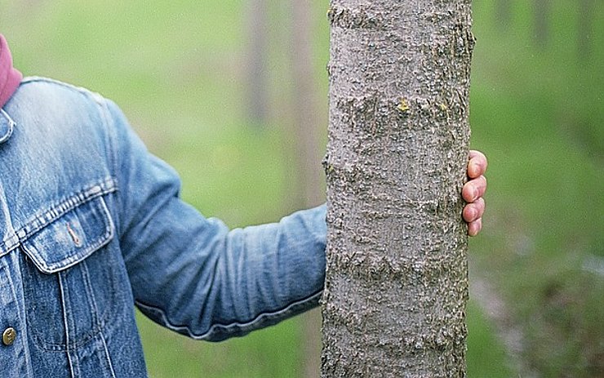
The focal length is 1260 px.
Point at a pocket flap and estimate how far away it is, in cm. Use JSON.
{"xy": [70, 237], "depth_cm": 125.5}
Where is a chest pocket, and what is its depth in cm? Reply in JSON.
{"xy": [70, 273], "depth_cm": 124.4}
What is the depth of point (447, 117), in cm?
109.0
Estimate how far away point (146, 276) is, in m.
1.342
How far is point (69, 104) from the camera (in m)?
1.295
